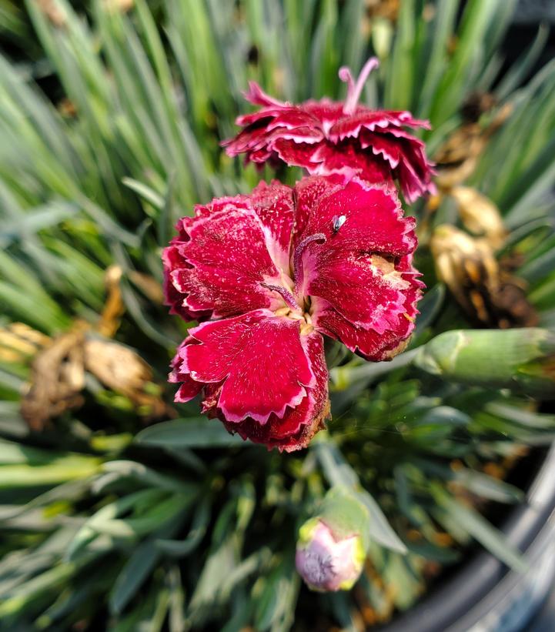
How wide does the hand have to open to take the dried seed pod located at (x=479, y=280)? ~0.011 metres
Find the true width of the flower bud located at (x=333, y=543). ~0.011 metres
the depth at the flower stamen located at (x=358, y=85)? ~0.139 metres
